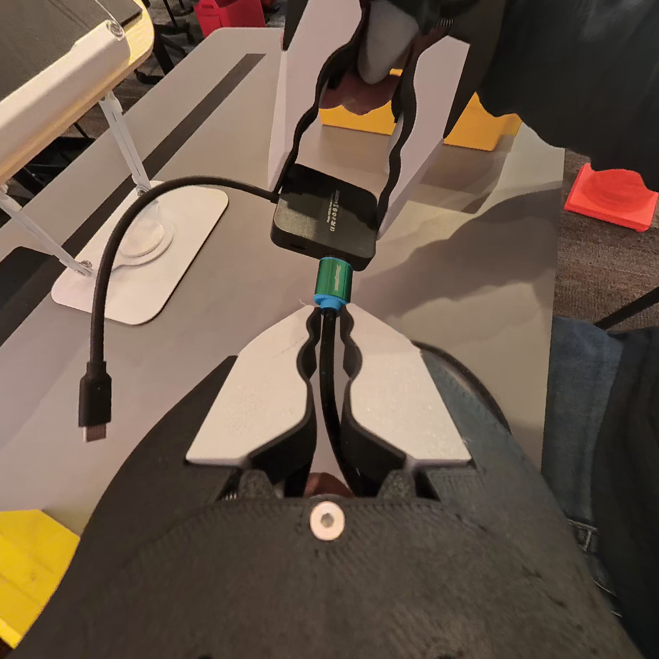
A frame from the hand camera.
Estimate the depth separation of the spot at pixel x=375, y=103 relative to the spot at pixel x=322, y=263. I need it in inches. Answer in JSON. Answer: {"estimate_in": 2.3}
which of the spot at pixel x=635, y=589 and the spot at pixel x=287, y=223 does the camera see from farther away
Answer in JSON. Answer: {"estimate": "spot at pixel x=635, y=589"}
Can you tell how far the spot at pixel x=312, y=484 is from the camera in inches? Answer in JSON. Answer: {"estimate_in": 9.2}
is the spot at pixel x=396, y=30 closer than 10 in to the camera
Answer in JSON. Answer: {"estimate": true}
What is the depth value of the spot at pixel x=482, y=376 in inches? Answer in JSON. Answer: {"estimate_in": 10.1}
